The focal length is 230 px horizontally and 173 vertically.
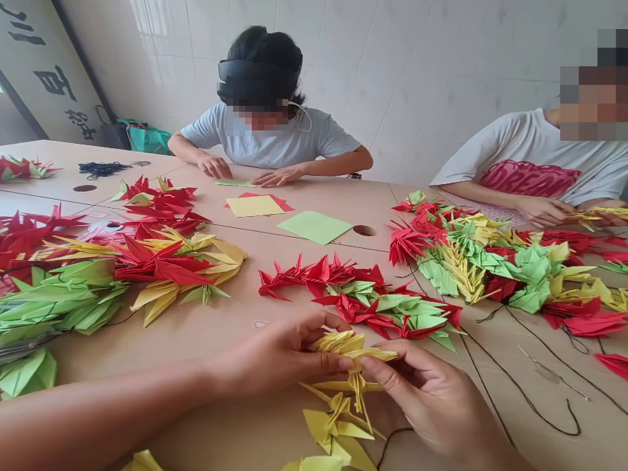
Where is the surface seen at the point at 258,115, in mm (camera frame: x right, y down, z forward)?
(-151, -419, 629)

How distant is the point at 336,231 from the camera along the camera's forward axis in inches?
20.84

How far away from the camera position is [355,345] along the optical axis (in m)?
0.214

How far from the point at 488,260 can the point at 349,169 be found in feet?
1.736

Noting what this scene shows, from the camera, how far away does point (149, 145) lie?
160.9 cm

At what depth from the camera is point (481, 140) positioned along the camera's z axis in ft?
2.817

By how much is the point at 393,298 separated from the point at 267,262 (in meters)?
0.196

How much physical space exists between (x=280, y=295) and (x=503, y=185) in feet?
3.149

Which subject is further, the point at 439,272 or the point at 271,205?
the point at 271,205

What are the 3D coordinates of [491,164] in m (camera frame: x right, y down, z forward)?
(0.570, -0.305, 0.909)

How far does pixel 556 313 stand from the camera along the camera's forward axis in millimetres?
412

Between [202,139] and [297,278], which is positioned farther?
[202,139]

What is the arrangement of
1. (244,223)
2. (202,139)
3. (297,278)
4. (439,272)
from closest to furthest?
(297,278)
(439,272)
(244,223)
(202,139)

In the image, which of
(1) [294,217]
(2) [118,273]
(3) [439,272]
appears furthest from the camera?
(1) [294,217]

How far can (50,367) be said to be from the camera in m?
0.179

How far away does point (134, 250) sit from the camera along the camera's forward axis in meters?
0.276

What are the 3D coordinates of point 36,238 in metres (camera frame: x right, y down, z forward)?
(-0.458, 0.004, 0.314)

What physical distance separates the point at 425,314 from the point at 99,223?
0.604 metres

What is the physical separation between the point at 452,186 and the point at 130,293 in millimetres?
1022

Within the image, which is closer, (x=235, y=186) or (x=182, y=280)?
(x=182, y=280)

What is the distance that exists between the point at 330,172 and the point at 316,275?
1.810ft

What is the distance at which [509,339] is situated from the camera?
0.348 m

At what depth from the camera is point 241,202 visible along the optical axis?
58.7 centimetres
